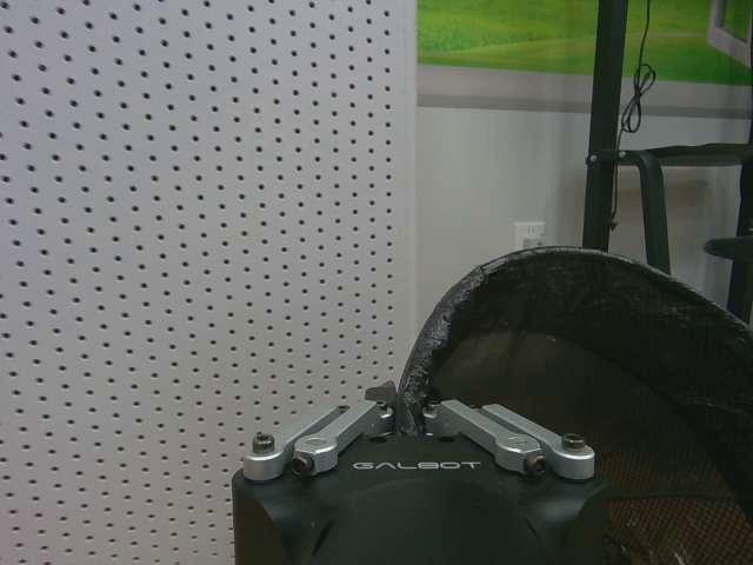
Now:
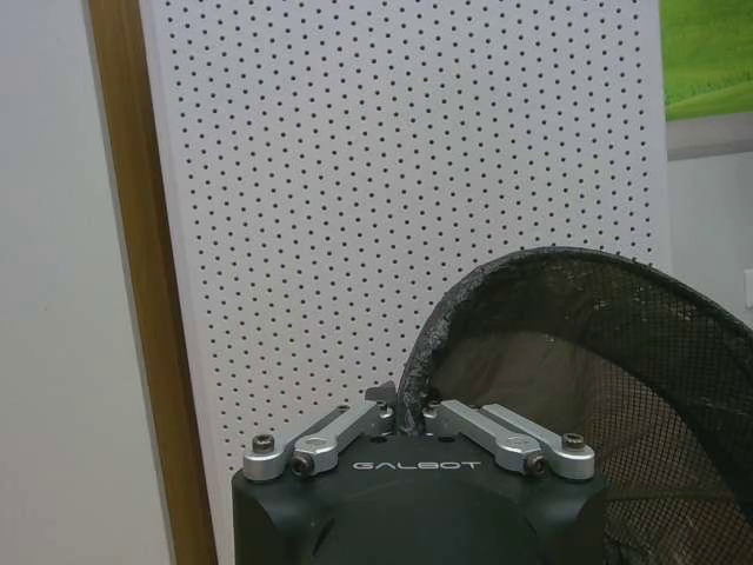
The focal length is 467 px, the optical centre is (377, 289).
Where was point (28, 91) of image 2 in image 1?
out of view
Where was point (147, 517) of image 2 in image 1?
out of view
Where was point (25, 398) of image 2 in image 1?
out of view
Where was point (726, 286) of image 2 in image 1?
[499, 237]
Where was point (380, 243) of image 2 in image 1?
[22, 104]
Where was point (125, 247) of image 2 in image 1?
out of view
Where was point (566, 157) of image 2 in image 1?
[293, 31]
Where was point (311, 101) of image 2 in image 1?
out of view
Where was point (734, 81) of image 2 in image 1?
[519, 39]
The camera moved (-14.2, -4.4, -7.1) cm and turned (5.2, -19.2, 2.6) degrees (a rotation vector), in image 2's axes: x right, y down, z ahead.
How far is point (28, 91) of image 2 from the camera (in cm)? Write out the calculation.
In image 1: out of view, so can't triangulate
Depth by eye ≈ 51.1 cm
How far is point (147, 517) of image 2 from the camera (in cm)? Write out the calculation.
In image 1: out of view, so can't triangulate
Depth by eye ≈ 54.9 cm
